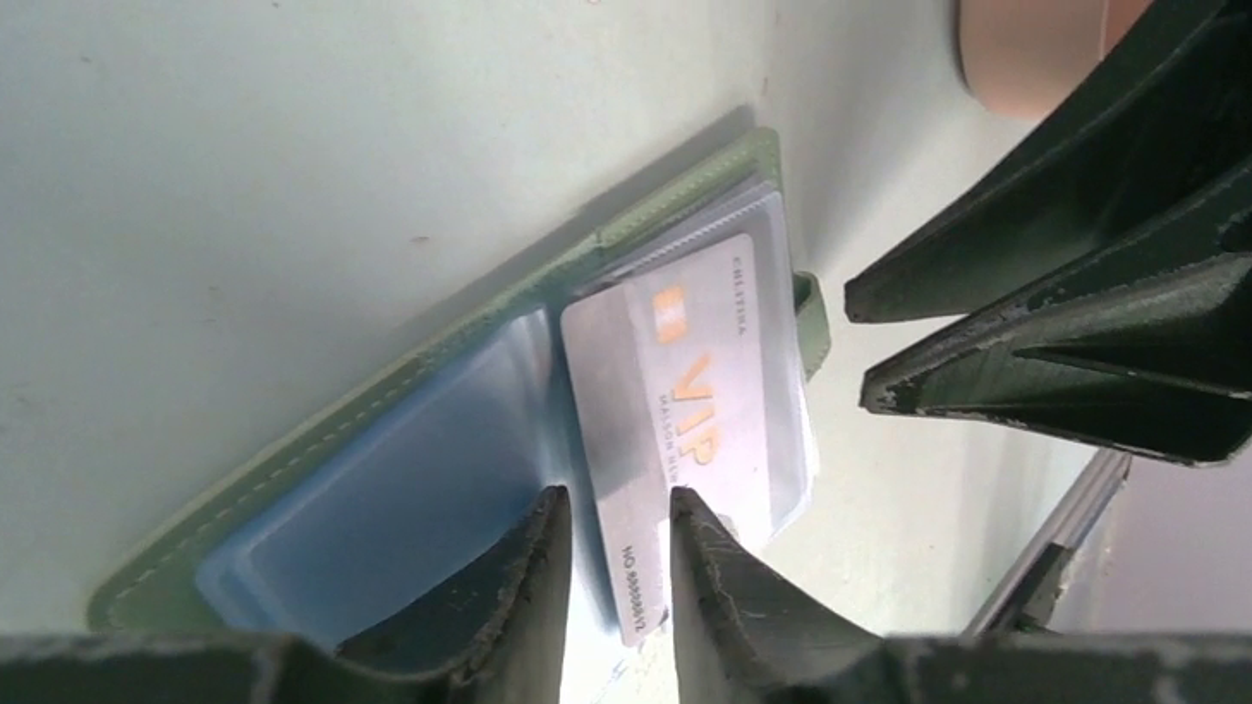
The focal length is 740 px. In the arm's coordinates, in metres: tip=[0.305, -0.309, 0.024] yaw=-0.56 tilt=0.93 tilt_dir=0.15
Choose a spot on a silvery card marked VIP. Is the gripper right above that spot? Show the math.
Silvery card marked VIP: pixel (686, 404)
Where the gripper would land: (595, 493)
Error right in the picture: about 0.025 m
Error up in the picture: about 0.015 m
Picture right, in the arm's axes = (cos(yaw), sin(yaw)) = (cos(-0.56), sin(-0.56)) = (0.847, -0.531)
Picture up, in the arm's axes = (-sin(yaw), cos(yaw)) = (0.531, 0.847)
Move = error right * picture right + error up * picture up = 0.025 * (0.847, -0.531) + 0.015 * (0.531, 0.847) = (0.029, -0.001) m
Goal = tip + move = (0.305, -0.309) + (0.029, -0.001) = (0.334, -0.310) m
Length of the move = sqrt(0.029^2 + (-0.001)^2) = 0.029 m
Lined up (within 0.02 m)? 0.029 >= 0.02, so no
